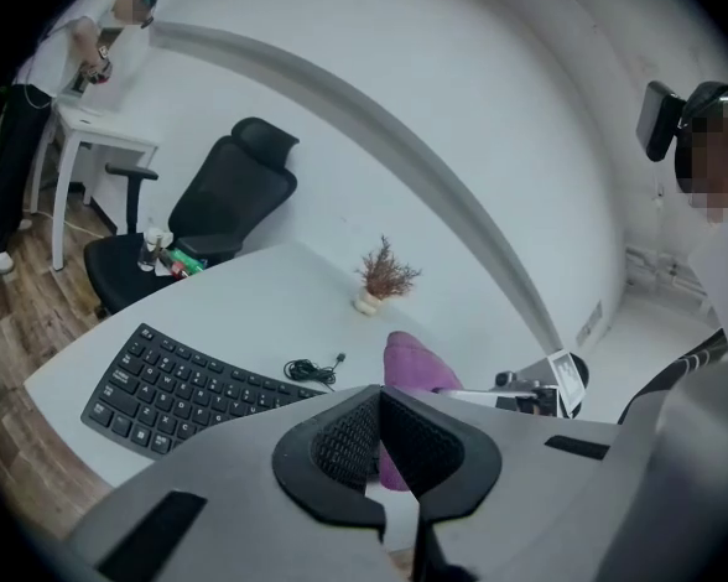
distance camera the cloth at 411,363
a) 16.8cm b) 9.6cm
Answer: a) 16.8cm
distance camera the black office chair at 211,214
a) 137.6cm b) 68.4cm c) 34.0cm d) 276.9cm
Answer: b) 68.4cm
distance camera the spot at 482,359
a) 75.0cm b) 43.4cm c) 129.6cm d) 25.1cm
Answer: c) 129.6cm
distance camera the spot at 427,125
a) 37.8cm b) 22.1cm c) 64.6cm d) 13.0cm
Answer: c) 64.6cm
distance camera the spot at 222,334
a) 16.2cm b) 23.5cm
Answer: b) 23.5cm
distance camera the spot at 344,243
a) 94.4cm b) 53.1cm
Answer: a) 94.4cm
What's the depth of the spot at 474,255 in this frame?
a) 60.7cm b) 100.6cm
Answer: b) 100.6cm
